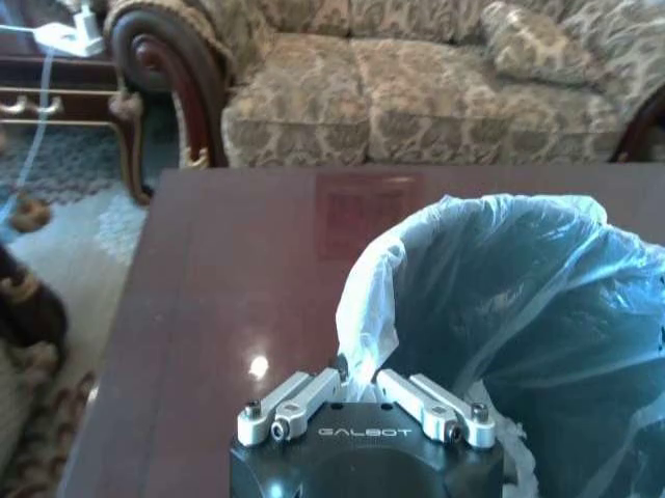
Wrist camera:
[request] how far apart the spot at (631, 147) and the spot at (288, 322)
Answer in mm. Tell me briefly.
[reply] The distance is about 1707mm.
[request] Is the spot at (195, 97) nearer the camera than the spot at (500, 303) is? Reply YES or NO.
[reply] NO.
[request] Guess how far the spot at (197, 286) is from the lens. Answer in mm. Tell me briefly.
[reply] Somewhere near 655mm.
